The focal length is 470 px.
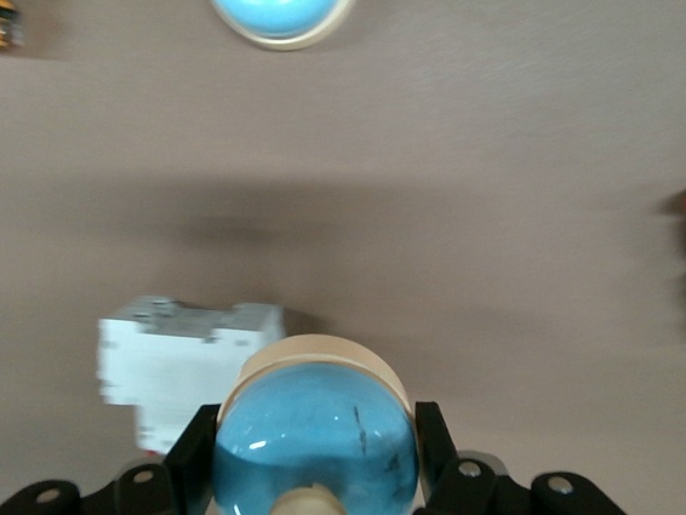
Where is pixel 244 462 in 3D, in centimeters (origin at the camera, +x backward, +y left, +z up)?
(-11.9, 2.5, -5.2)

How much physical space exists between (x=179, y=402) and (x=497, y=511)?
15.7cm

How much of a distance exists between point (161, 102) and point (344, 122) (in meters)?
0.09

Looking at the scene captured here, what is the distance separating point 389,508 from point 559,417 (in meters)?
0.15

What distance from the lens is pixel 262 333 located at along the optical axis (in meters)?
0.21

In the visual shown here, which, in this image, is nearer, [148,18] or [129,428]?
[148,18]

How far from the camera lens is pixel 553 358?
230mm

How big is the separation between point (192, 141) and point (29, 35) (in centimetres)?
8.8

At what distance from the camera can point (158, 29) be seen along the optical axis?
21.0 cm

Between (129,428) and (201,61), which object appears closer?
(201,61)

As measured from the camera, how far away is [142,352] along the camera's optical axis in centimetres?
21.2

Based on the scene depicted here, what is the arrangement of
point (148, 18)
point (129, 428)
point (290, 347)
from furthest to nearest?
point (129, 428)
point (148, 18)
point (290, 347)

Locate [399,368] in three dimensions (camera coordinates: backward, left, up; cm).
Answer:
(-24.1, -2.9, -5.7)

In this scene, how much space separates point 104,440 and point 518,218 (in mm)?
256

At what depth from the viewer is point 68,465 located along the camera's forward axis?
27.6 cm

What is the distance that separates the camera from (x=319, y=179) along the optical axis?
22.0cm

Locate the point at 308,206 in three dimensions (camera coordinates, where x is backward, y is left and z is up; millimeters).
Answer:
(-224, 16, 24)

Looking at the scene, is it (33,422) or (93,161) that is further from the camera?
(33,422)

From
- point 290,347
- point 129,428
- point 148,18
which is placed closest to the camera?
point 290,347

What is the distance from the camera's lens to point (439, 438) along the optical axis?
0.425 feet

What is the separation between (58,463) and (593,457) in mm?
300

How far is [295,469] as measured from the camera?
11.6 centimetres

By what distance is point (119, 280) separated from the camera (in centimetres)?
24.3
